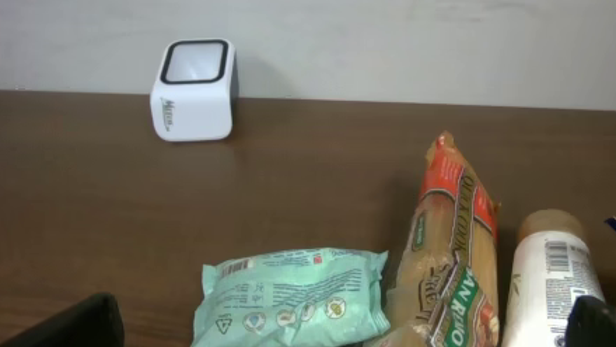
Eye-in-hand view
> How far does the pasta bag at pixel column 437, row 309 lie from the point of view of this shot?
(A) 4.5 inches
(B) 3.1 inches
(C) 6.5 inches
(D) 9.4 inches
(D) 9.4 inches
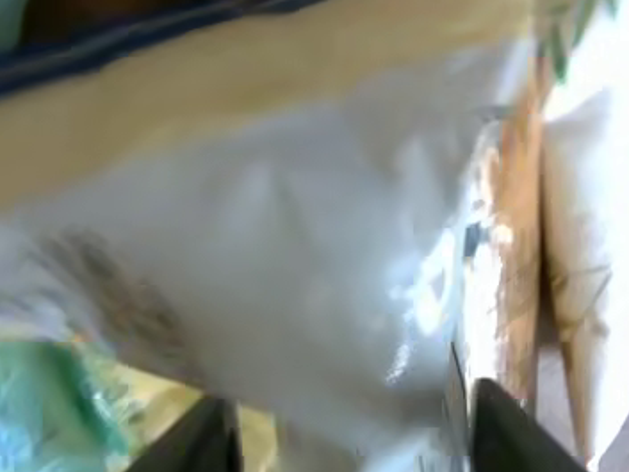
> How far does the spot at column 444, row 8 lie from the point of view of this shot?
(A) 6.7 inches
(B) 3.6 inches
(B) 3.6 inches
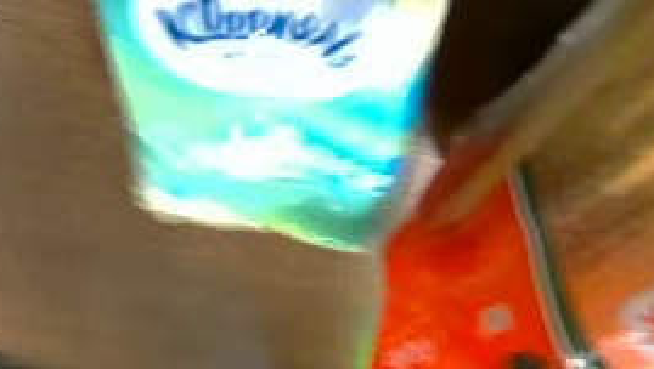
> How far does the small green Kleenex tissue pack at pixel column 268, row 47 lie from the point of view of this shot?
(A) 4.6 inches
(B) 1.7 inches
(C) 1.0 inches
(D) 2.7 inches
(A) 4.6 inches
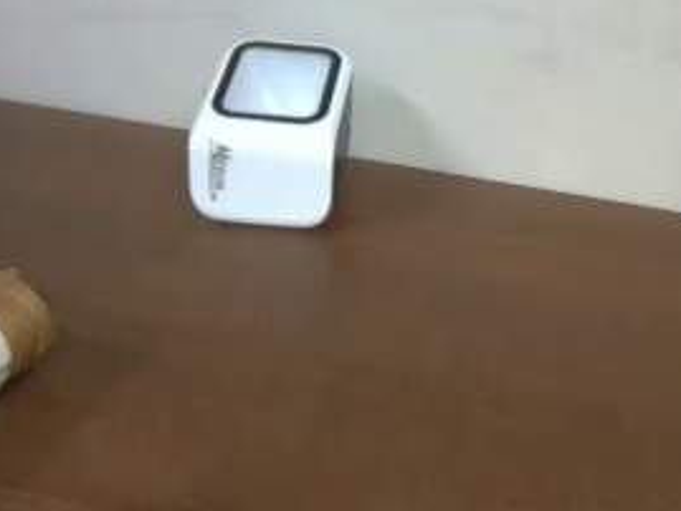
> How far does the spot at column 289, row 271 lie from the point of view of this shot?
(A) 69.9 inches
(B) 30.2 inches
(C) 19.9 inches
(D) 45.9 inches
(C) 19.9 inches
